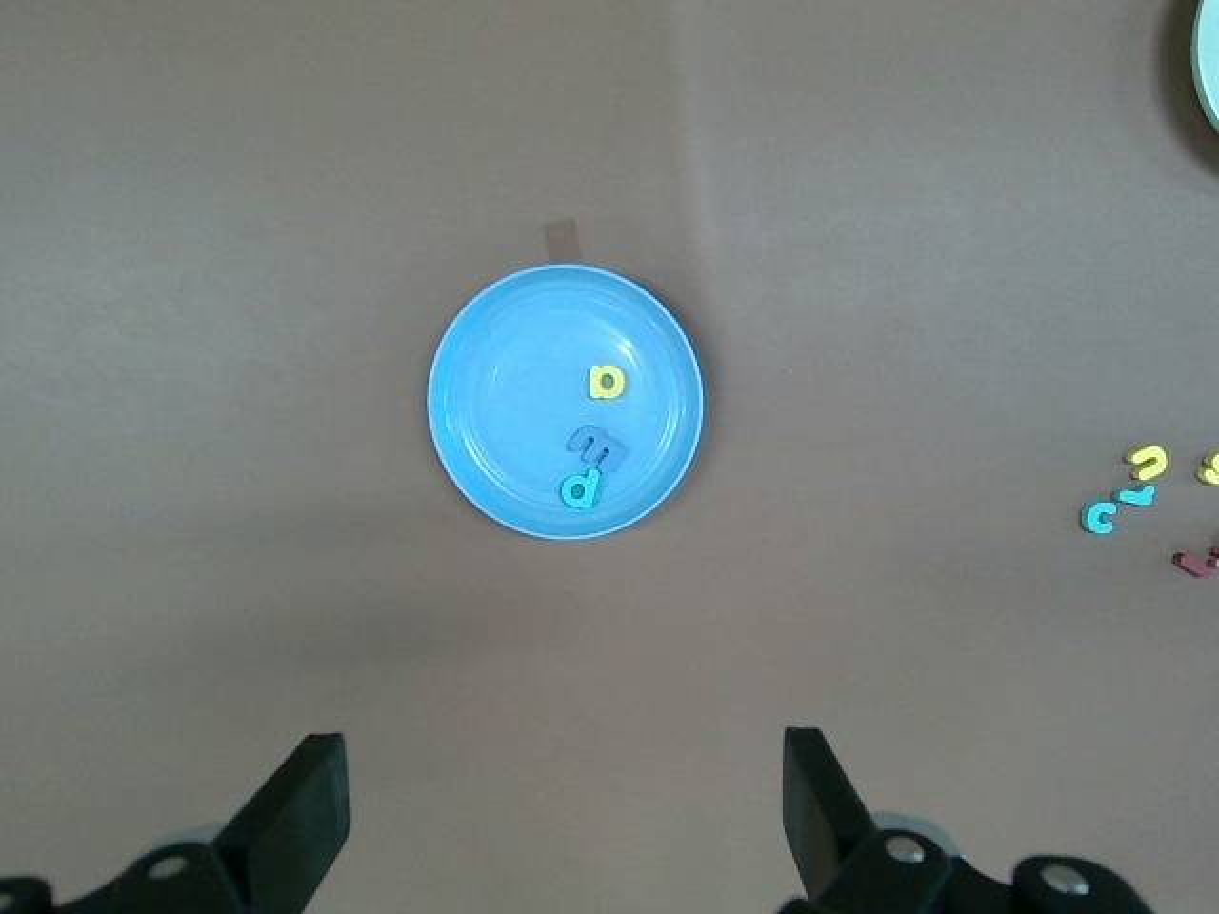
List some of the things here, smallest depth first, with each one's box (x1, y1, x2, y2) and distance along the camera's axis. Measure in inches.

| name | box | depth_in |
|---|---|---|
| brown tape piece | [543, 219, 581, 263] | 21.1 |
| yellow letter | [590, 366, 627, 400] | 21.4 |
| blue plate | [427, 265, 703, 539] | 21.5 |
| blue letter | [568, 427, 629, 472] | 21.7 |
| teal letter | [562, 468, 600, 510] | 21.8 |
| yellow letter | [1126, 444, 1168, 482] | 21.9 |
| teal letter | [1080, 503, 1118, 535] | 22.1 |

